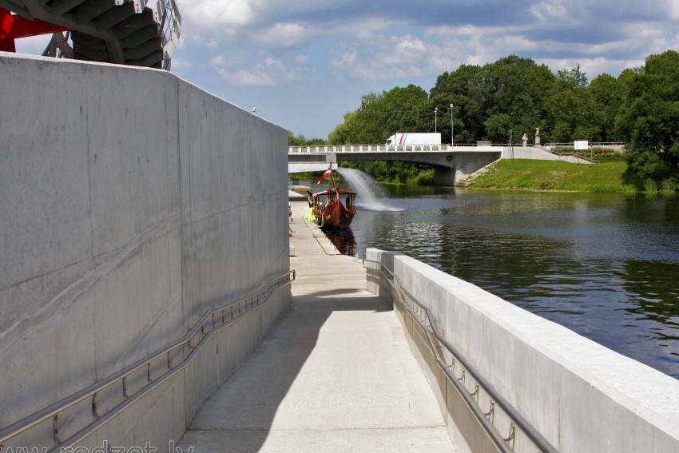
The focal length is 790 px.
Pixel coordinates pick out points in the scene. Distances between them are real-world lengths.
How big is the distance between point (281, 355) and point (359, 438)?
3898mm

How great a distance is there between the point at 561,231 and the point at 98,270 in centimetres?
3840

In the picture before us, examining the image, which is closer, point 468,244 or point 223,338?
point 223,338

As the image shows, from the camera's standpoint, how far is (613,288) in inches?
946

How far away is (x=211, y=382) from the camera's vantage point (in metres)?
7.71

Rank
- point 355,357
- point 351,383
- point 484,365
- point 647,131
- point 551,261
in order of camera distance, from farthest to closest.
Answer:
point 647,131, point 551,261, point 355,357, point 351,383, point 484,365

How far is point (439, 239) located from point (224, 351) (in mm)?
32149

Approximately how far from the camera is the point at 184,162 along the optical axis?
6.77m

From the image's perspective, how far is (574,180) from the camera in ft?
253

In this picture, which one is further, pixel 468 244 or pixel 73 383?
pixel 468 244

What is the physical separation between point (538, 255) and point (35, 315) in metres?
30.3

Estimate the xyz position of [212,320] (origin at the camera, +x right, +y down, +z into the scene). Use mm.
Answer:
(-1254, 933, 7802)

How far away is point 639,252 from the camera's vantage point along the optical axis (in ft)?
103

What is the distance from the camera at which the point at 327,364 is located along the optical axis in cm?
935

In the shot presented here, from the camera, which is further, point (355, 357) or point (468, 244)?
point (468, 244)

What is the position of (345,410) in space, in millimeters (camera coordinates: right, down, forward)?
(54, 1672, 7163)

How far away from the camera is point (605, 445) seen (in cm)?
323

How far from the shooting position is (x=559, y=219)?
4740 cm

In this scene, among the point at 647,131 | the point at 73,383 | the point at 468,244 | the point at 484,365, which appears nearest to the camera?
the point at 73,383

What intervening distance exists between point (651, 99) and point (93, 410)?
7043 cm

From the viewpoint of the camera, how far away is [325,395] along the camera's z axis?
771 centimetres

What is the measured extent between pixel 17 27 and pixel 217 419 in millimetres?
10508

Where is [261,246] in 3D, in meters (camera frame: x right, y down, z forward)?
(-1.17, 0.30, 11.85)
